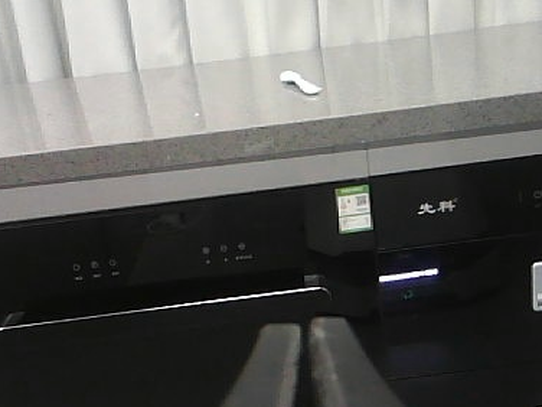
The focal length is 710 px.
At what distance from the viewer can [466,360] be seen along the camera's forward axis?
102.0 centimetres

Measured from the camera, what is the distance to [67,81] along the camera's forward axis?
147.8cm

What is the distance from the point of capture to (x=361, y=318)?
99.5 cm

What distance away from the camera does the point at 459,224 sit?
94.7 centimetres

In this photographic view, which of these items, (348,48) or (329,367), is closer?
(329,367)

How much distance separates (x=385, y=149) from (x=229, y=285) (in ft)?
0.904

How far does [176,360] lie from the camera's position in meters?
1.016

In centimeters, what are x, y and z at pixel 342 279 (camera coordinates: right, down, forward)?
(9.7, 10.3, 97.5)

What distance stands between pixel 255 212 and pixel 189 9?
69.8 centimetres

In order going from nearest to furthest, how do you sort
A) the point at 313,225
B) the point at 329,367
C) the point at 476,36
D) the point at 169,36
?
the point at 329,367 → the point at 313,225 → the point at 476,36 → the point at 169,36

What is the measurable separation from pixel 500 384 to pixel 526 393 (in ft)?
0.139

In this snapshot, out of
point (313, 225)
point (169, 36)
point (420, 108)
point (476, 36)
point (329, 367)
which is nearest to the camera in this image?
point (329, 367)

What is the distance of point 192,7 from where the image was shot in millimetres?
1478

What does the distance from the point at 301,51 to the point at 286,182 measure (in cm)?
66.0

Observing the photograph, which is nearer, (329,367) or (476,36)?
(329,367)

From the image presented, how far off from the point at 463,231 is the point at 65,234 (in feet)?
1.725

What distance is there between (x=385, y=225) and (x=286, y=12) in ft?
2.275

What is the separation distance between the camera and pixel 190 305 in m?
0.973

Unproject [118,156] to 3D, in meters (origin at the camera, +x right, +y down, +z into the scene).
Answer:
(-0.188, -0.058, 0.895)

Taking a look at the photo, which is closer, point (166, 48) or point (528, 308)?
point (528, 308)

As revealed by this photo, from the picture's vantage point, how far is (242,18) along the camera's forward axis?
149.5cm

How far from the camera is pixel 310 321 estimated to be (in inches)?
38.09

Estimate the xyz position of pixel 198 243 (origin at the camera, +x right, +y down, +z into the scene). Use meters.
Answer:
(-0.096, 0.052, 0.949)
